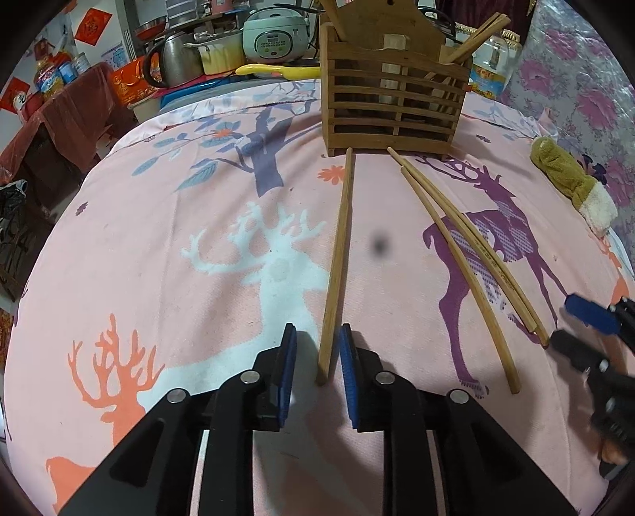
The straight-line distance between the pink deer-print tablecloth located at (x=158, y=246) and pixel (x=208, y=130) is 21 cm.
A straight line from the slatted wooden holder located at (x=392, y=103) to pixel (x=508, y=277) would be 18 cm long.
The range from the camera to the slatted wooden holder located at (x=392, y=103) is 19 cm.
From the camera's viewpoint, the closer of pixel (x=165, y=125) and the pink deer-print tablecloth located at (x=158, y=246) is the pink deer-print tablecloth located at (x=158, y=246).
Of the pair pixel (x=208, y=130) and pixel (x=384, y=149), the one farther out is pixel (x=208, y=130).
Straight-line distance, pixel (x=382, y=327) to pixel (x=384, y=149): 19 cm.
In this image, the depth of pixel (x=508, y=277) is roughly 14 cm.
